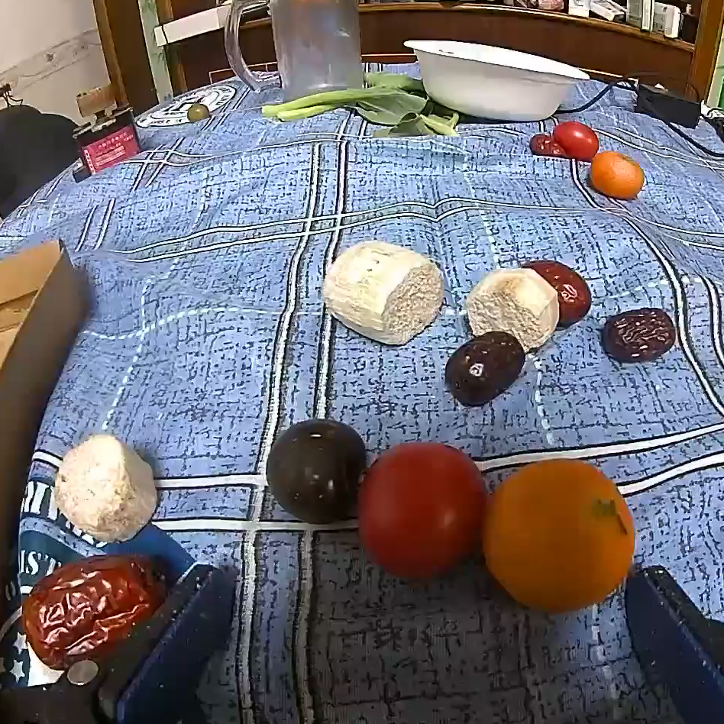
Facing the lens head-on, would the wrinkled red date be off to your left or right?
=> right
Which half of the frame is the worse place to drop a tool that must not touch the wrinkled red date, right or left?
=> left
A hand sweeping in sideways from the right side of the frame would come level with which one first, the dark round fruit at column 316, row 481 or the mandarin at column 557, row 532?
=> the mandarin
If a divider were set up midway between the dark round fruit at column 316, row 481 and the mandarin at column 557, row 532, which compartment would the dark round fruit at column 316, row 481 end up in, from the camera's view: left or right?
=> left
